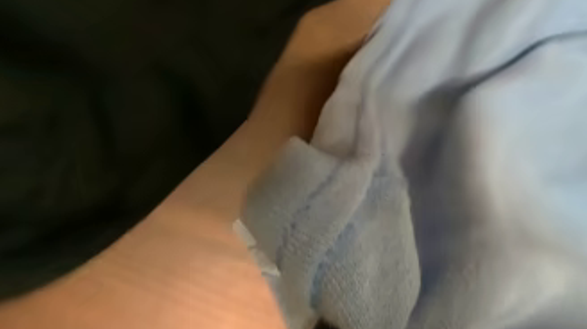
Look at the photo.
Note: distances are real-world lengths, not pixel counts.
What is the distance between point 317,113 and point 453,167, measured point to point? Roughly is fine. 0.07 m.
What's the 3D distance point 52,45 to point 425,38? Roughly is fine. 0.17 m.
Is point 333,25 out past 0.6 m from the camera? No.
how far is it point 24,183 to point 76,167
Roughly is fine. 0.03 m.
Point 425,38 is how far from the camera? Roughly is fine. 0.26 m.
